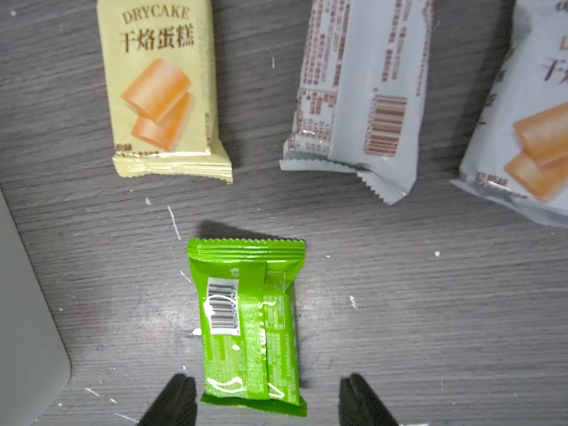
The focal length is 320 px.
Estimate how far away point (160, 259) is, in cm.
16.3
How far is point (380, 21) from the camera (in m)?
0.11
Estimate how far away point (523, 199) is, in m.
0.12
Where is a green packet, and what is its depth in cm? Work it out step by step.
Position in the image: (243, 271)
Endpoints: (246, 240), (248, 407)
Span in pixels = sqrt((248 - 246)**2 + (407 - 240)**2) = 167 px
True span ~ 7.9 cm
Distance = focal length * true span / span in pixels = 320 * 7.9 / 167 = 15.1 cm
